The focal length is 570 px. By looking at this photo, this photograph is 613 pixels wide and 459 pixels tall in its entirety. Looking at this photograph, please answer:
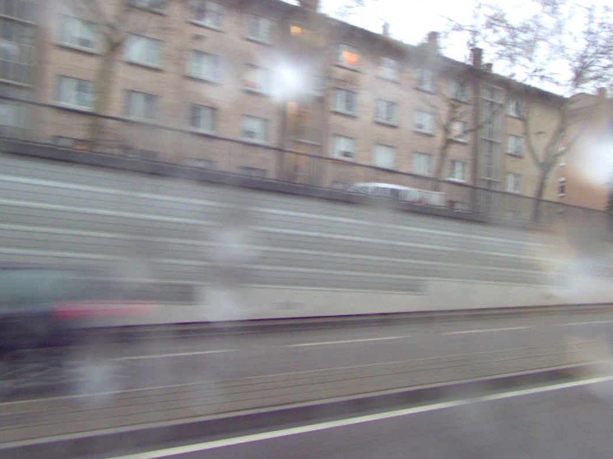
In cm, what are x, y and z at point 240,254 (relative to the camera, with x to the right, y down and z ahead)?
(-182, 66, 1524)

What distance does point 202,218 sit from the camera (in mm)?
14659

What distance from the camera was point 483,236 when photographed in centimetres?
2118

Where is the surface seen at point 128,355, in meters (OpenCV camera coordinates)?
(-2.17, 1.47, 6.74)

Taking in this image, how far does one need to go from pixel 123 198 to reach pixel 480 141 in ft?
112

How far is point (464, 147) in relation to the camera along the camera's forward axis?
42.0 metres

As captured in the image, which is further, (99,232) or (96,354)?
(99,232)

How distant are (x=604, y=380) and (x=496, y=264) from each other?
46.9 feet

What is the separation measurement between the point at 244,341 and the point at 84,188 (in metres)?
5.60

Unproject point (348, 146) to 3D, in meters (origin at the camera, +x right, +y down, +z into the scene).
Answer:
(2.51, -4.91, 36.07)

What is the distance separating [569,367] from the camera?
758 centimetres

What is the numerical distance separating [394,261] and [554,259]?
8591mm

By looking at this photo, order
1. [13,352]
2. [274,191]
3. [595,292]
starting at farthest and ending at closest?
1. [595,292]
2. [274,191]
3. [13,352]

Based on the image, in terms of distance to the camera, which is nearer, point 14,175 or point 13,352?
point 13,352

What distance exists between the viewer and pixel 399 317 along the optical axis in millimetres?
17697

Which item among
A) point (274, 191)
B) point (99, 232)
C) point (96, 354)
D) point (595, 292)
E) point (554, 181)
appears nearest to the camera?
point (96, 354)

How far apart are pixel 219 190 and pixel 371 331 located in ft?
21.4

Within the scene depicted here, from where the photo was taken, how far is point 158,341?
7.06 meters

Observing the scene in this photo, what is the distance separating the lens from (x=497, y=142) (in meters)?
43.7

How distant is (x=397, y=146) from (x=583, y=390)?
105 feet

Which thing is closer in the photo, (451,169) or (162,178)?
(162,178)

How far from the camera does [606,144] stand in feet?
175

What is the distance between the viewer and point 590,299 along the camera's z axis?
82.6 ft
